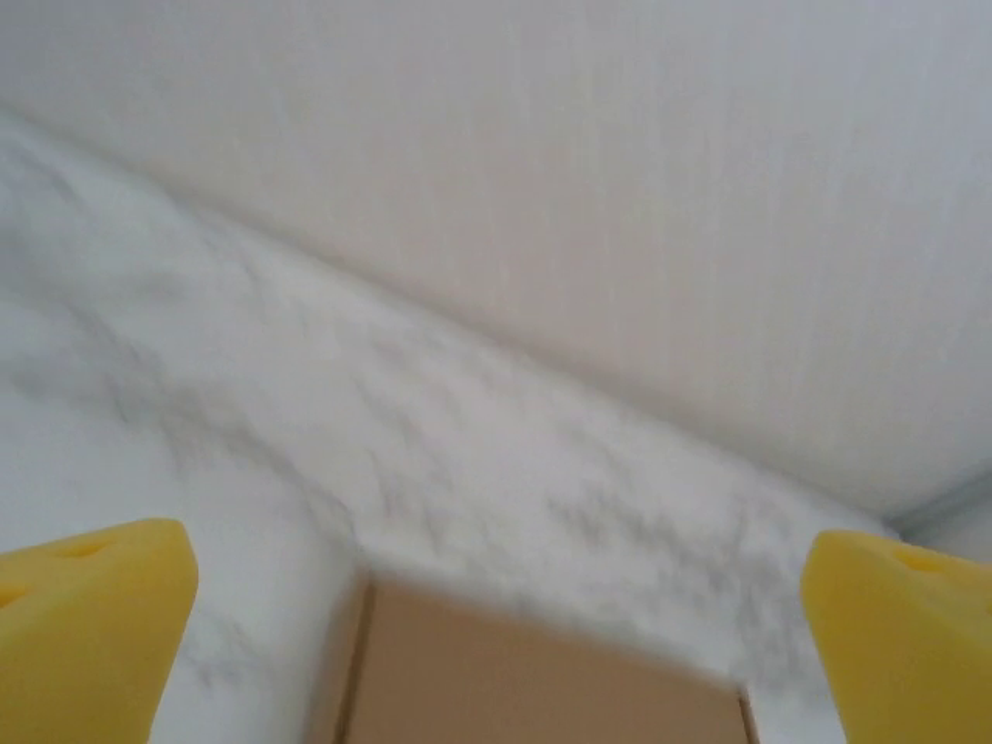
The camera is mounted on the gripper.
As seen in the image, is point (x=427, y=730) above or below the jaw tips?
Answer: In the image, point (x=427, y=730) is below the jaw tips.
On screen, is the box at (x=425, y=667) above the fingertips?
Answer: No.
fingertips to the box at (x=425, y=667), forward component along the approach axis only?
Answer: Close to 13 cm.
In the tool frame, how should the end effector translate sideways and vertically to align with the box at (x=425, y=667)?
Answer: It's 4 cm left and 22 cm down in the gripper's frame.
